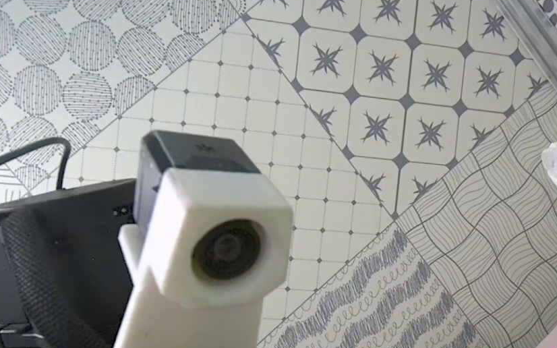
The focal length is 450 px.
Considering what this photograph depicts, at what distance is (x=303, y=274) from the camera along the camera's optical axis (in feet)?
2.07

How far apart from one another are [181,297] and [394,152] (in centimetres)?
56.0

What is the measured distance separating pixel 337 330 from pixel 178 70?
0.40m

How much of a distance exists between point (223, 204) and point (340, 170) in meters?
0.54

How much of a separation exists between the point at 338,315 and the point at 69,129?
422 millimetres

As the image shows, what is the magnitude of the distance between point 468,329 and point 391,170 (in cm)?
24.8

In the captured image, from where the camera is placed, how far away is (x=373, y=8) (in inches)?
26.55

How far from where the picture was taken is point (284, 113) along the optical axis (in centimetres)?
66.0

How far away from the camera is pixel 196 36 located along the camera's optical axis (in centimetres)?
67.7

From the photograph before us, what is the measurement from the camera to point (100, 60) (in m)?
0.68

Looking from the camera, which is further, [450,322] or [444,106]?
[444,106]

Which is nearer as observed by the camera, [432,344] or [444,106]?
[432,344]

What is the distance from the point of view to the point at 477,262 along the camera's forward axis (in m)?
0.62

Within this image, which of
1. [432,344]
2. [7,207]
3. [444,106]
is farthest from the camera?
[444,106]

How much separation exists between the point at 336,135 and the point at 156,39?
26.3 cm

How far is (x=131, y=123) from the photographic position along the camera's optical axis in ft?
2.19

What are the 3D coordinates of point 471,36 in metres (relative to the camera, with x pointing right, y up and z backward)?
(0.287, 0.186, -0.665)

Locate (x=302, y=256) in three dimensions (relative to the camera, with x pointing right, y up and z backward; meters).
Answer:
(0.036, -0.110, -0.634)

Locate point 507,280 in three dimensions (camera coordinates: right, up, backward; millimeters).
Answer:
(343, -147, -616)

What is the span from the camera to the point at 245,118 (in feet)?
2.17

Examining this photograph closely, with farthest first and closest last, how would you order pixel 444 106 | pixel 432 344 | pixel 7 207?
pixel 444 106
pixel 432 344
pixel 7 207

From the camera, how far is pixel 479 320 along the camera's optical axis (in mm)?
611
